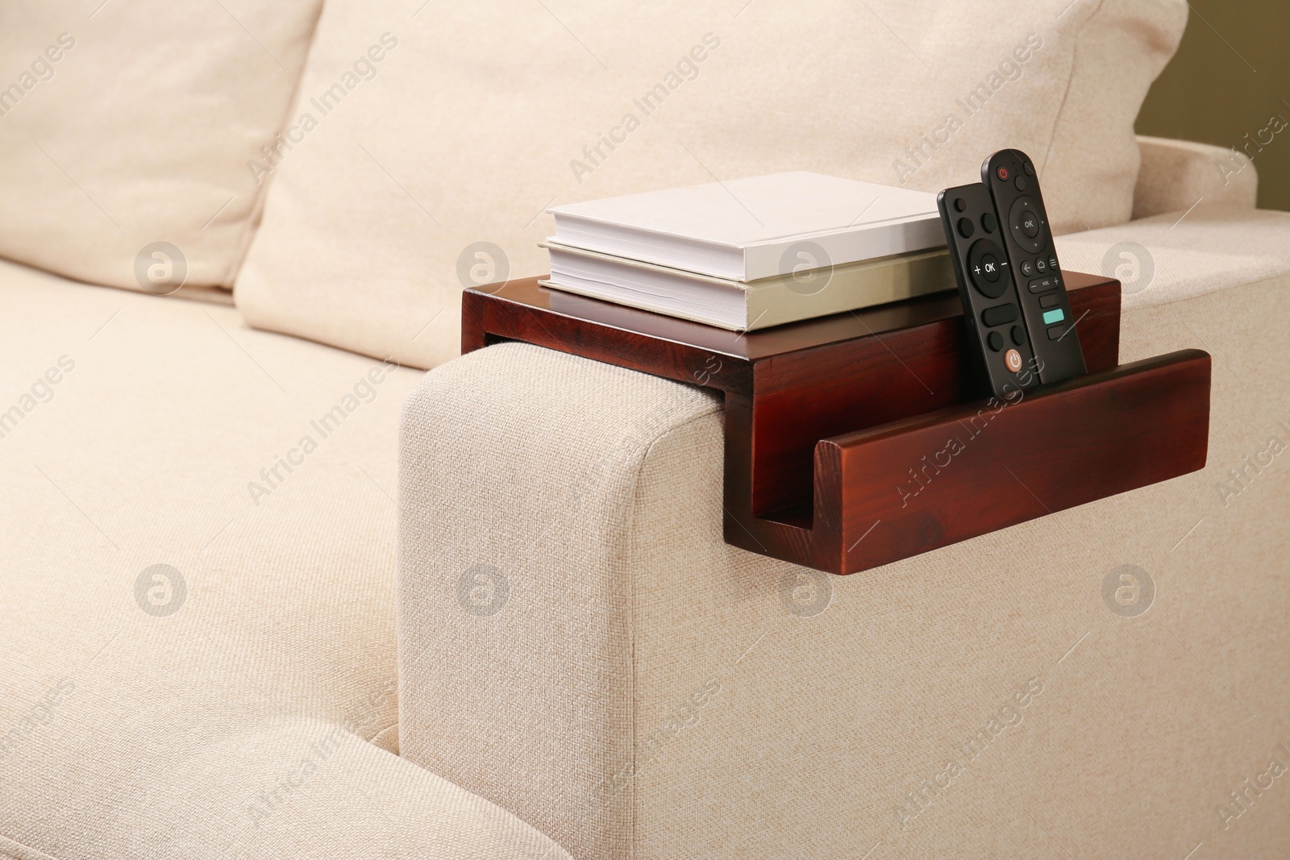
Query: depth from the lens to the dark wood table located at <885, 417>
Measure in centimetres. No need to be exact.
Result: 105 cm.
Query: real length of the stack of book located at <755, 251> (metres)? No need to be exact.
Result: 0.21 m.
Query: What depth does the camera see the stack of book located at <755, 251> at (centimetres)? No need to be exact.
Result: 100 cm.
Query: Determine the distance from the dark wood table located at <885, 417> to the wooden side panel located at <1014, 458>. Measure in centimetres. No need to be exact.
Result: 7 cm.
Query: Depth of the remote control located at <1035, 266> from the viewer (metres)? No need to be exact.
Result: 1.08 m.
